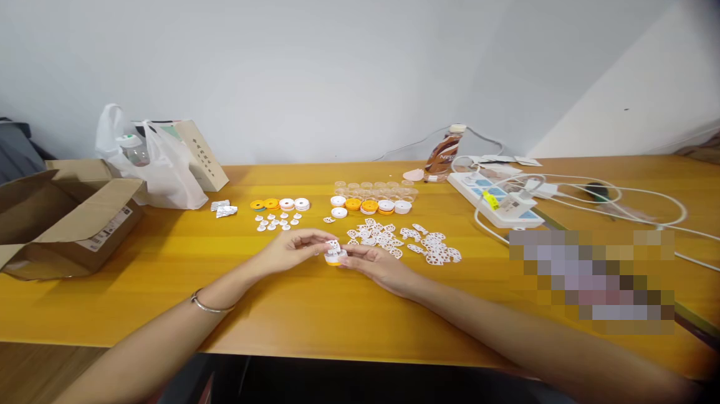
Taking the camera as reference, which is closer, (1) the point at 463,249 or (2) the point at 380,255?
(2) the point at 380,255

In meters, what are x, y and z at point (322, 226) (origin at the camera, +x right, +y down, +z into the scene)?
(-0.076, 0.067, 0.395)

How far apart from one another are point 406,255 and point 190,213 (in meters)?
0.48

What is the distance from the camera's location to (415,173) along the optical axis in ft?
1.95

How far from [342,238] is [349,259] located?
10.4 centimetres

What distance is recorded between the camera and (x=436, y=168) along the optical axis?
60.8 centimetres

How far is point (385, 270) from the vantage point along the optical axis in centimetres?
27.2

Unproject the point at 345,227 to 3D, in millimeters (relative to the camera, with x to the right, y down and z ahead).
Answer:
(-30, 67, 399)

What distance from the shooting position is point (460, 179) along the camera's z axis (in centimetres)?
54.7

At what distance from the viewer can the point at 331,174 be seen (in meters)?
0.57

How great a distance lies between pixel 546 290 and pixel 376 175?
1.357ft

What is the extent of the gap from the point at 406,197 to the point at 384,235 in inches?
6.33

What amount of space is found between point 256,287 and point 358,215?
0.26 m

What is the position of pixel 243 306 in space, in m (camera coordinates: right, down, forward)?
(-0.163, 0.198, 0.253)

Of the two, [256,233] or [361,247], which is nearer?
[361,247]

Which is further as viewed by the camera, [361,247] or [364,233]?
[364,233]

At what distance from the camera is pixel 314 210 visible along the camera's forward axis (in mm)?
439

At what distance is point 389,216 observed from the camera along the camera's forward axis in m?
0.45

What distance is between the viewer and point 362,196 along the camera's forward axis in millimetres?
487

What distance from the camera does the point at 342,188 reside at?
48.2 centimetres

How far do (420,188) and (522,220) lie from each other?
19.9cm
